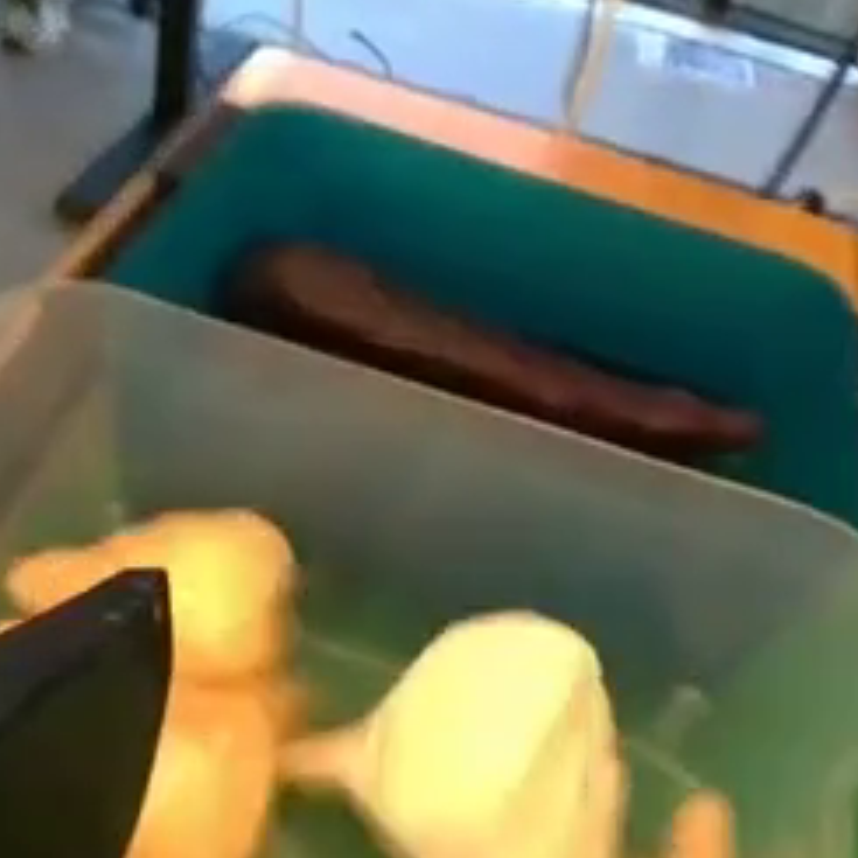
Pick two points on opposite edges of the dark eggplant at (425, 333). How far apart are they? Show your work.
Real span ≈ 15.2 cm
Opposite edges: (242, 272), (750, 442)
Span in the image = √((750 - 242)² + (442 - 272)²) = 536 px
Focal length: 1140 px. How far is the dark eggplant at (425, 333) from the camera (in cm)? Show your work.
Depth = focal length · real span / span in the image = 1140 · 15.2 / 536 = 32.3 cm
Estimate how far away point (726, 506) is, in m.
0.23
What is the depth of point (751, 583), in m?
0.24
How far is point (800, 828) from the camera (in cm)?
23.1
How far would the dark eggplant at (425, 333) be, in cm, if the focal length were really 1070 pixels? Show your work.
Depth = focal length · real span / span in the image = 1070 · 15.2 / 536 = 30.3 cm
